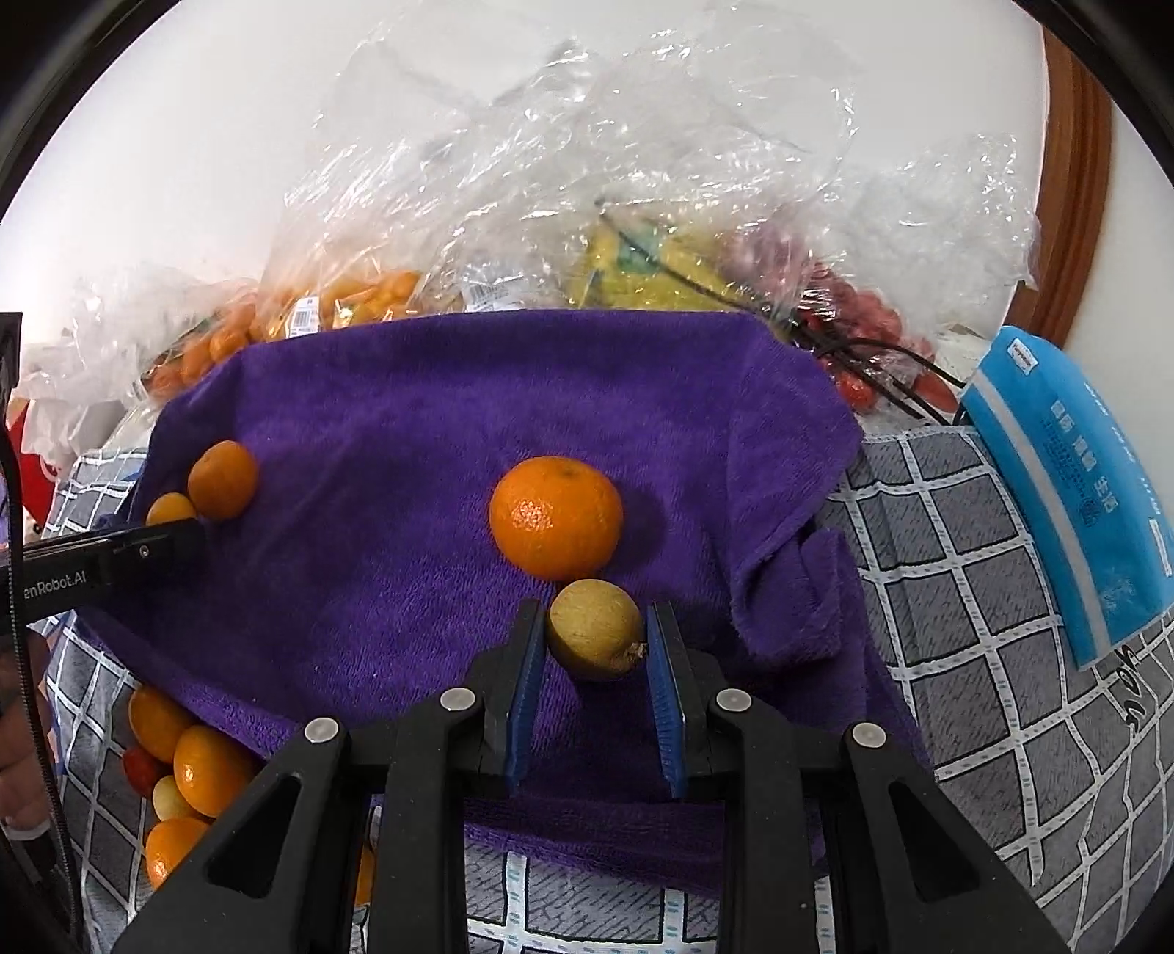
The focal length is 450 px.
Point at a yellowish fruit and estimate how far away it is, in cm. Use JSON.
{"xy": [595, 628], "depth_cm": 10.8}
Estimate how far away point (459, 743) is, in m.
0.069
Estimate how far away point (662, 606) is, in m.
0.113
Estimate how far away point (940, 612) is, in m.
0.129
